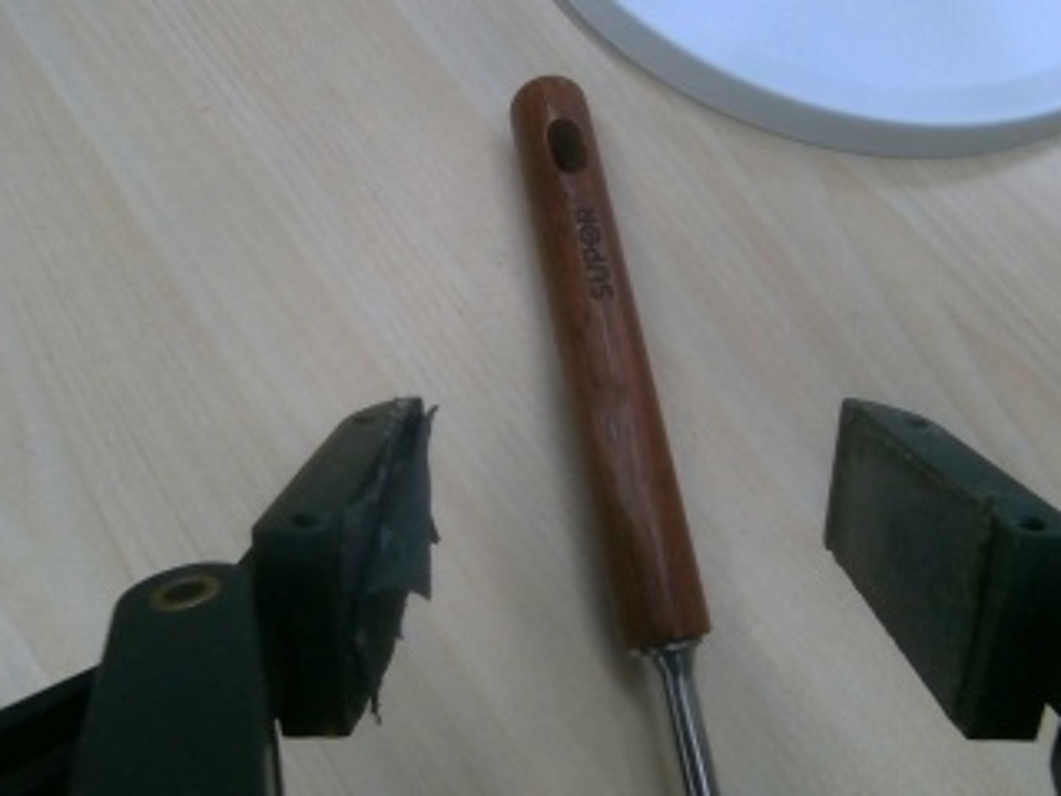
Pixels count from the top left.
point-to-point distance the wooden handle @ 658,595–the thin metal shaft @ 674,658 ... 1.1 centimeters
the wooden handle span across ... 1.6 centimeters
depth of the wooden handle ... 12.7 centimeters
